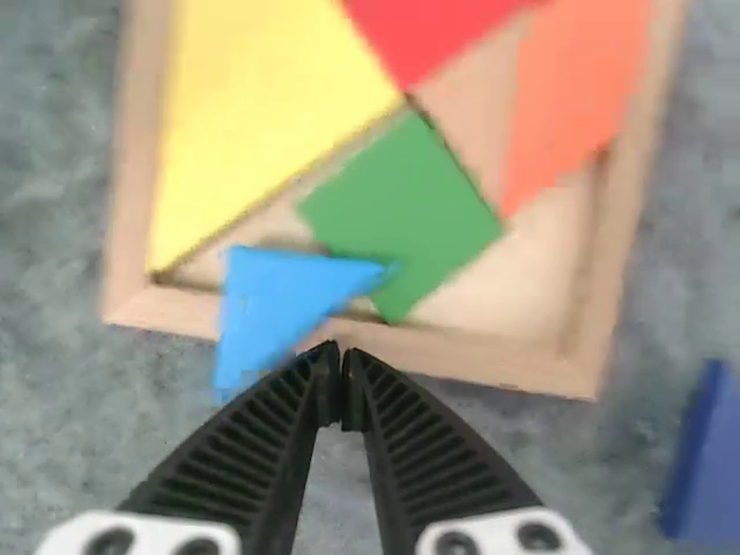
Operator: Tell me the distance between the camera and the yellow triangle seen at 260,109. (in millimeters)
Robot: 121 mm
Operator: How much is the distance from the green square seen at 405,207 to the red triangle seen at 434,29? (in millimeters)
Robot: 42 mm
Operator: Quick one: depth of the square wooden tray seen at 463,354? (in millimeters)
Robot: 133 mm
